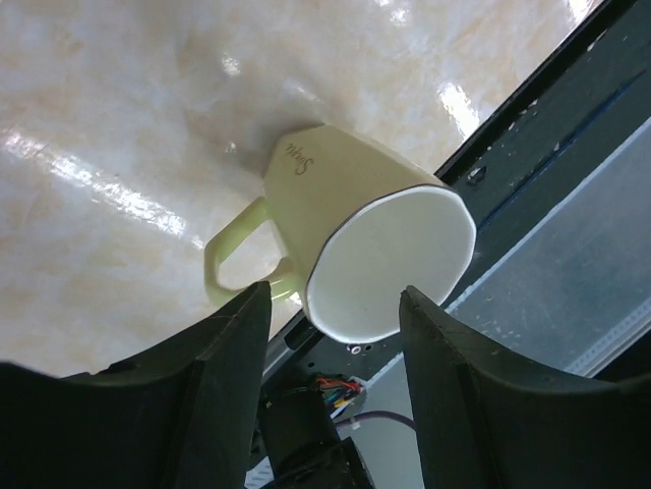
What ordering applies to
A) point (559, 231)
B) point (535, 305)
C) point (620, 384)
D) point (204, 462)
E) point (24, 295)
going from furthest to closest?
point (535, 305) > point (559, 231) > point (24, 295) > point (204, 462) > point (620, 384)

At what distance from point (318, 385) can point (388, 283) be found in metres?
0.226

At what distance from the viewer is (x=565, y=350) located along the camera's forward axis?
569 mm

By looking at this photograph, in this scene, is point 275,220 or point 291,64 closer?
point 275,220

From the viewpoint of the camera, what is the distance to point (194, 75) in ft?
0.660

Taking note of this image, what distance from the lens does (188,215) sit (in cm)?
24.2

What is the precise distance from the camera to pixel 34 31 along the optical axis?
16.8cm

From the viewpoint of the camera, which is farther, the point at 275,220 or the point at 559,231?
the point at 559,231

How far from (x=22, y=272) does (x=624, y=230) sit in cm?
55.9

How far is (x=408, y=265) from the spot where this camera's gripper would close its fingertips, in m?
0.050

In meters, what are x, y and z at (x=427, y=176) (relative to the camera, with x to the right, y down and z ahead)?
(0.039, -0.027, 0.160)

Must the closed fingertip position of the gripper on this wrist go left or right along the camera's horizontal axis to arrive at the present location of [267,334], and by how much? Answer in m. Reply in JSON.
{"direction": "left", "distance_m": 0.023}

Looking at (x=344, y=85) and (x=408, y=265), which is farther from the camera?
(x=344, y=85)

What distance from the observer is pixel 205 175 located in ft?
0.761

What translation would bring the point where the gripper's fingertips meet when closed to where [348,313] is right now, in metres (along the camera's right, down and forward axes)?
(0.007, 0.011, 0.026)

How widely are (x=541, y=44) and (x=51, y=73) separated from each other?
29.6 cm

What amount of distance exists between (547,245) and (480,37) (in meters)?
0.238

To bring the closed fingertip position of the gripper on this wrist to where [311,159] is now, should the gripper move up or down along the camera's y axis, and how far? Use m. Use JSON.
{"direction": "up", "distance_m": 0.059}

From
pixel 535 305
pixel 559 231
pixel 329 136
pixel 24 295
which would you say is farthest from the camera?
pixel 535 305

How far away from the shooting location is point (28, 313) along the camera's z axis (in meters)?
0.235

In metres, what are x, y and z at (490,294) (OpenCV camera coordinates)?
(0.166, 0.052, 0.412)

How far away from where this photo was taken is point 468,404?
0.228 ft

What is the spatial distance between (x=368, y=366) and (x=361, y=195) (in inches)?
11.13

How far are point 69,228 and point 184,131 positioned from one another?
84 mm

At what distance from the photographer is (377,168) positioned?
161 mm

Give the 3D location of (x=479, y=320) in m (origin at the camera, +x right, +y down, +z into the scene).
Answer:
(0.162, 0.082, 0.431)

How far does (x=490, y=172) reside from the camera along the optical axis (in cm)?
31.9
